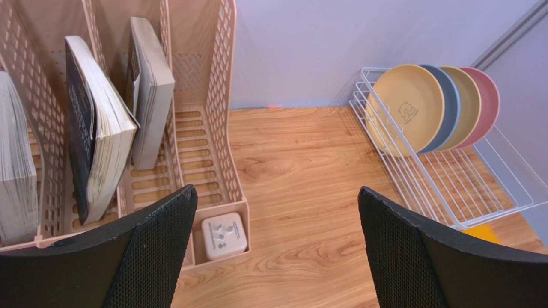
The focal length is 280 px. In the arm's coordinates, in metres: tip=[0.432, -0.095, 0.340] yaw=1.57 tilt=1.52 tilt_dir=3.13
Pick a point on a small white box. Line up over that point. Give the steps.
Small white box: pixel (224, 234)
Going straight down, the gripper lands at: (216, 298)
Offset right in the image ≈ -0.005 m (measured in the arm's xy plane; from this camera angle, the point appears right of the landing spot)
Offset up in the image ≈ 0.072 m
Image right, in the arm's axes = (cos(yaw), sin(yaw)) = (cos(1.57), sin(1.57)) = (0.001, 1.000)
Image up, in the arm's axes = (-sin(yaw), cos(yaw)) = (-1.000, 0.001)
Move = offset right × image right + offset up × image up = -0.005 × (0.001, 1.000) + 0.072 × (-1.000, 0.001) = (-0.072, -0.005) m
Goal = tip + move = (0.432, -0.095) + (-0.072, -0.005) = (0.360, -0.100) m
Length of the move = √((-0.072)² + (-0.005)²) = 0.072 m
Already lined up (within 0.02 m)? 0.072 ≥ 0.02, so no
